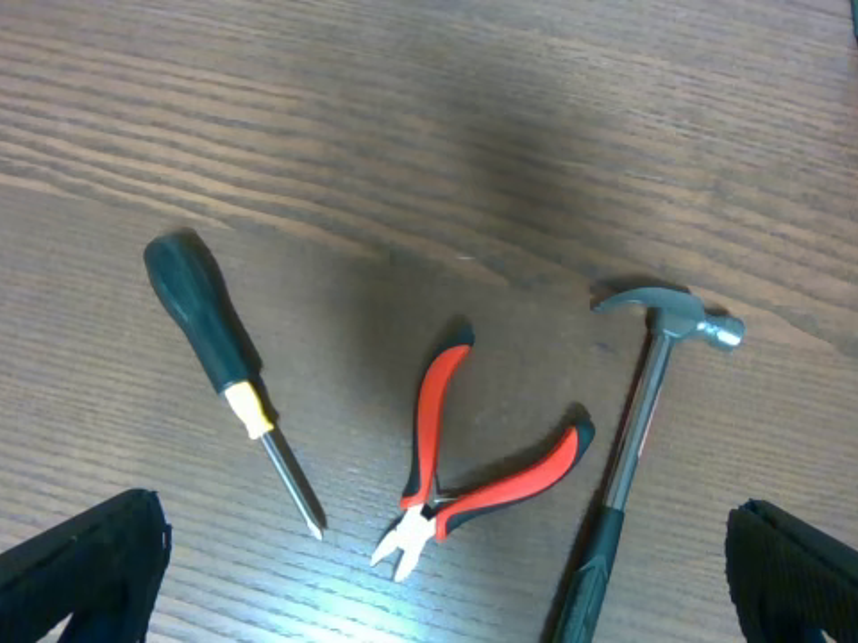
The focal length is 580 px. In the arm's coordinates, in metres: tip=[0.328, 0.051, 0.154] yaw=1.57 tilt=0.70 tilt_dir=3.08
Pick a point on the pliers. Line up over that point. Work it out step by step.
Pliers: pixel (433, 518)
Where the gripper would land: (428, 489)
Gap right in the picture ~ 0.002 m
Gap up in the picture ~ -0.012 m
Picture right, in the arm's axes = (cos(yaw), sin(yaw)) = (cos(1.57), sin(1.57)) = (0.001, 1.000)
Picture up, in the arm's axes = (-sin(yaw), cos(yaw)) = (-1.000, 0.001)
Move = gap right * picture right + gap up * picture up = 0.002 * (0.001, 1.000) + (-0.012) * (-1.000, 0.001) = (0.012, 0.002) m
New position = tip + move = (0.328, 0.051) + (0.012, 0.002) = (0.340, 0.053) m
Distance to move = sqrt(0.012**2 + 0.002**2) = 0.012 m
Lined up before moving (within 0.02 m)? 0.012 < 0.02, so yes
